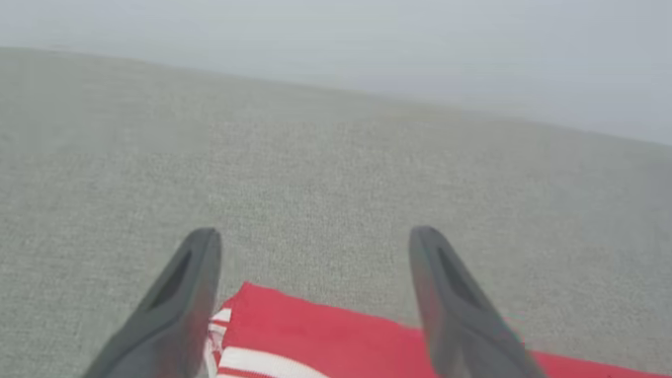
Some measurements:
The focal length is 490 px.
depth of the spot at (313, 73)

67.9 cm

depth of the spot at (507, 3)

62.2 cm

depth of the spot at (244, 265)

27.8 cm

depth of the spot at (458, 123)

46.6 cm

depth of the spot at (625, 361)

27.5 cm

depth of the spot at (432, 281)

8.7 cm

